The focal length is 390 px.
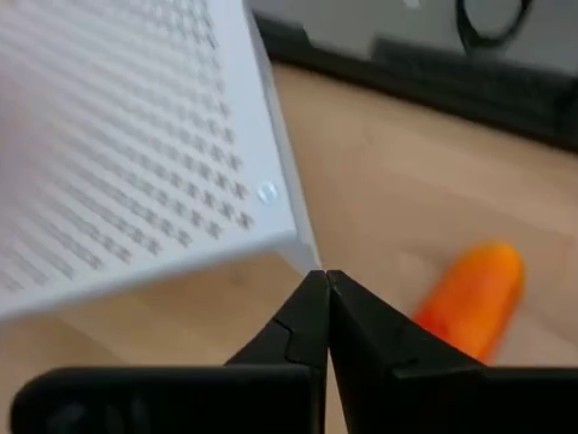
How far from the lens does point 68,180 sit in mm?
215

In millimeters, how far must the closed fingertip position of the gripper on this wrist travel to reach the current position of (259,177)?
96

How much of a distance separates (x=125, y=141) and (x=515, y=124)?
0.290 meters

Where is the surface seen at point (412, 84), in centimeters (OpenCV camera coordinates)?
(10.6, -11.3, 33.4)

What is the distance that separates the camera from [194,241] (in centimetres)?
19.0

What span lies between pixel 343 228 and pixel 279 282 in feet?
0.223

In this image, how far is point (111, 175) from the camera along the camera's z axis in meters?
0.211

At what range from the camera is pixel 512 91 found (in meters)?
0.322

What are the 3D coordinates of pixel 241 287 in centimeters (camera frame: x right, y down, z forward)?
(-3.9, 5.8, 31.9)

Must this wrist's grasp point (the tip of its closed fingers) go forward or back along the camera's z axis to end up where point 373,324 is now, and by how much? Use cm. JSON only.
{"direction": "back", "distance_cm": 3.7}

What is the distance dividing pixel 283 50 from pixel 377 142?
0.131m

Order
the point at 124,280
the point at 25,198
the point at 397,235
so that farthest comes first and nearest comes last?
the point at 397,235
the point at 25,198
the point at 124,280

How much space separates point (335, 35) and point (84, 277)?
308 mm

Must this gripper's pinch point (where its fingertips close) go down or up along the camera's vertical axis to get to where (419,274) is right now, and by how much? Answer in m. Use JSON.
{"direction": "down", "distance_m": 0.025}

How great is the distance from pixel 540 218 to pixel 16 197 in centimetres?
35.2

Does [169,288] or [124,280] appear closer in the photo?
[124,280]

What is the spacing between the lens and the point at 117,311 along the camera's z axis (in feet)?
1.091

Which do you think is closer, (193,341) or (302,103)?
(193,341)

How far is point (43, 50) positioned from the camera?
247mm

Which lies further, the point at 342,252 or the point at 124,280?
the point at 342,252

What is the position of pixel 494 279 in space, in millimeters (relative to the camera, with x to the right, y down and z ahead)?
(135, 41, 256)

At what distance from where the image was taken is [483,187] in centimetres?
30.7

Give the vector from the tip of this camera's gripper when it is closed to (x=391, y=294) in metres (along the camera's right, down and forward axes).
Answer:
(0.069, 0.040, 0.187)

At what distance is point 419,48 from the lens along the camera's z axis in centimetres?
35.4

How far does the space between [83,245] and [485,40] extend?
1.176 feet

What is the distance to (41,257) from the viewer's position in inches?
8.00

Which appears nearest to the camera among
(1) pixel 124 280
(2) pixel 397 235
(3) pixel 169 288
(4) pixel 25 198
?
(1) pixel 124 280
